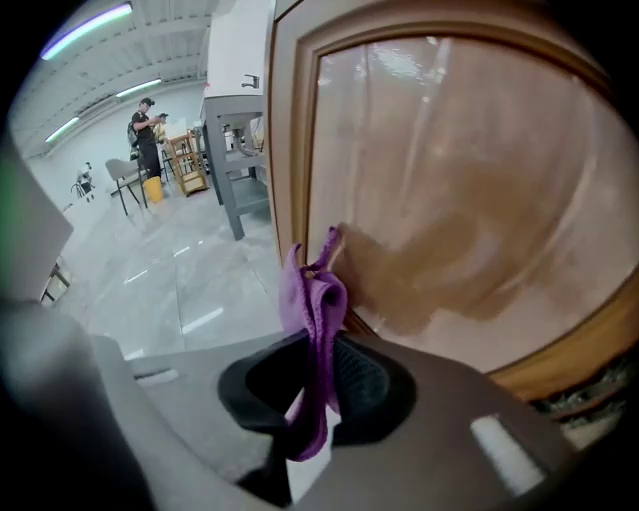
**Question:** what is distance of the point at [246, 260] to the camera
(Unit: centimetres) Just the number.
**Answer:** 78.8

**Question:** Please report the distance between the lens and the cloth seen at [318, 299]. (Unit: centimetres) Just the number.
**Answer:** 10.6

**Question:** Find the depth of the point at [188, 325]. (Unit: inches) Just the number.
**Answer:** 19.9

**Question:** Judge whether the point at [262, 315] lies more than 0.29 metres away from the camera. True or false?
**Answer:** True.

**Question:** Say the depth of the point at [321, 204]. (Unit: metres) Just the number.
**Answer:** 0.118

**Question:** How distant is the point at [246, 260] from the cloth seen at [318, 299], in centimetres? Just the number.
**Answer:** 79.2

